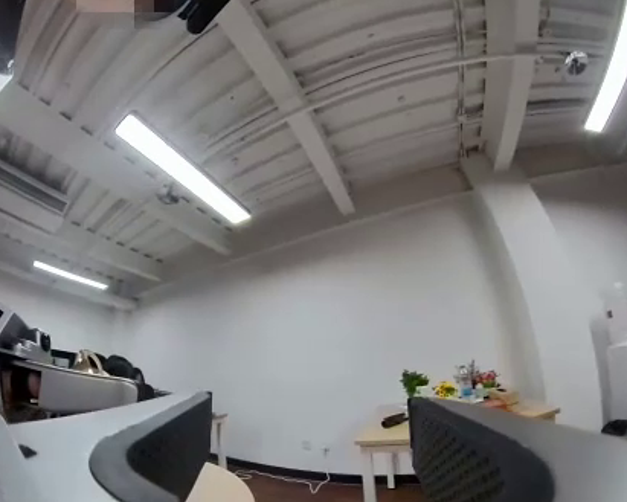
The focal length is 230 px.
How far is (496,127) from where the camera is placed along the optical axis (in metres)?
1.676

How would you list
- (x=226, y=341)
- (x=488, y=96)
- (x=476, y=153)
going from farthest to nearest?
(x=226, y=341)
(x=476, y=153)
(x=488, y=96)

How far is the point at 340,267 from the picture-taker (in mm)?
2480

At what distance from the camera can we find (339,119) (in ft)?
6.353

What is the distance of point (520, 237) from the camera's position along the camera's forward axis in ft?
5.479

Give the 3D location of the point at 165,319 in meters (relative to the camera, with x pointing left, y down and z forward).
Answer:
(2.458, 1.076, 3.319)

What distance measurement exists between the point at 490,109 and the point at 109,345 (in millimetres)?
6911

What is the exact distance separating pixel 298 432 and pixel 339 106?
3071mm

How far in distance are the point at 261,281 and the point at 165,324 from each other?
2.002 meters

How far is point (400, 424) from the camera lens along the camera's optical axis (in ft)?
3.500

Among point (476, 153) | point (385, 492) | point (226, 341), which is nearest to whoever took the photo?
point (385, 492)

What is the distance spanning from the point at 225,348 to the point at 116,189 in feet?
7.042

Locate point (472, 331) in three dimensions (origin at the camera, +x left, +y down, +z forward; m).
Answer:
(-1.422, 0.685, 1.735)

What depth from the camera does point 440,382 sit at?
5.461 feet

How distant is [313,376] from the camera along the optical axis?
82.63 inches

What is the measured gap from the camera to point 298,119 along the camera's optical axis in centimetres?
158.3

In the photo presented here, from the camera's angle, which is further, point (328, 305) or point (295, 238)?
point (295, 238)

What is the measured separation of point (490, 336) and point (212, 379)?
3135 millimetres

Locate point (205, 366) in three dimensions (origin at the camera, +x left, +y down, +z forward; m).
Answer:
(1.445, 1.498, 2.639)

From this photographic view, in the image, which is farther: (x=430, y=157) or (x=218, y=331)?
(x=218, y=331)

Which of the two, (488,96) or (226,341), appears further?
(226,341)

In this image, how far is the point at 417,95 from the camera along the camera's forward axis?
1741mm

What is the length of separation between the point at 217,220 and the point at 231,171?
86.5 cm
